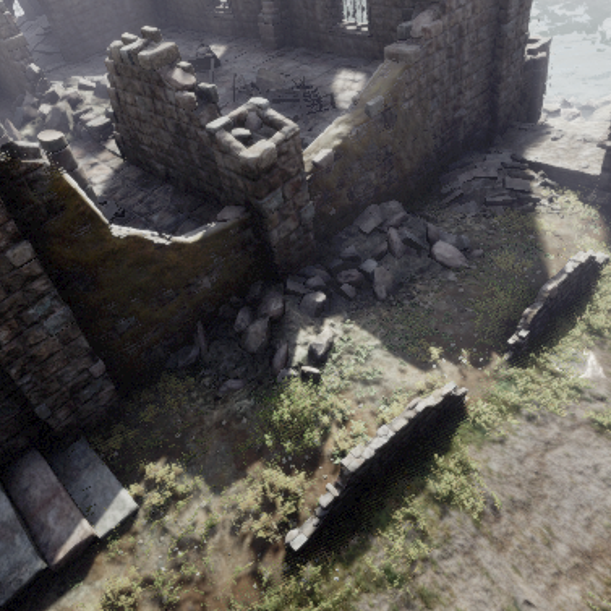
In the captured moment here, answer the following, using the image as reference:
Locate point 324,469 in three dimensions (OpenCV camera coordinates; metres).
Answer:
(0.30, 2.74, 9.29)

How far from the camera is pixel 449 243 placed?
13228 mm

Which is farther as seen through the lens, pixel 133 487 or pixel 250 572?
pixel 133 487

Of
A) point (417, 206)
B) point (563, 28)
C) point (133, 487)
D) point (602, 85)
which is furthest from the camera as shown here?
point (563, 28)

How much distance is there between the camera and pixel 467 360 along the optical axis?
10745 mm

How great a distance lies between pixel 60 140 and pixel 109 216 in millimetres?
3259

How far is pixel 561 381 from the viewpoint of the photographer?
9950mm

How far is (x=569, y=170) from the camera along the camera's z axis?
49.5ft

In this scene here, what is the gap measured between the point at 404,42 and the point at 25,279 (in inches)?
425

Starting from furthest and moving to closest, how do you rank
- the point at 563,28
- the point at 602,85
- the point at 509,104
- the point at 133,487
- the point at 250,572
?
the point at 563,28
the point at 602,85
the point at 509,104
the point at 133,487
the point at 250,572

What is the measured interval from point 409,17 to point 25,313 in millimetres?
15122

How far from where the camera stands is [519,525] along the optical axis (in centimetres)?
817

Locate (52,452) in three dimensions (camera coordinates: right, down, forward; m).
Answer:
(-4.83, 2.75, 9.96)

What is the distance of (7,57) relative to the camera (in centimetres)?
1903

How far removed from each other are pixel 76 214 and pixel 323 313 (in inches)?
224

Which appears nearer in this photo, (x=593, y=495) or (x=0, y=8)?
(x=593, y=495)

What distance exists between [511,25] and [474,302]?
866 cm

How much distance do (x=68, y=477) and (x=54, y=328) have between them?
2860 millimetres

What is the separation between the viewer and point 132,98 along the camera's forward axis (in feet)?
42.0

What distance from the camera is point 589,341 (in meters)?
10.5

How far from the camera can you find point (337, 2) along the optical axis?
18.5 m

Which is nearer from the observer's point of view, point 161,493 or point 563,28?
point 161,493

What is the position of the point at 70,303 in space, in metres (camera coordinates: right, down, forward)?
(-4.13, -0.06, 8.91)
